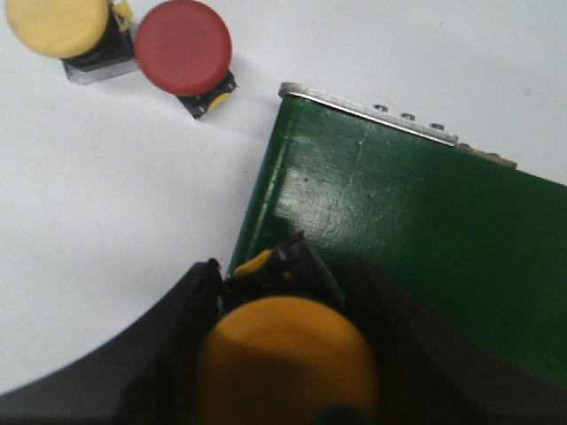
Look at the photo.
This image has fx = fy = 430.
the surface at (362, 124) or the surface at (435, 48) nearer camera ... The surface at (362, 124)
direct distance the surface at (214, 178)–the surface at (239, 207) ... 2.2 cm
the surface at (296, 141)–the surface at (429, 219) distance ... 6.9 cm
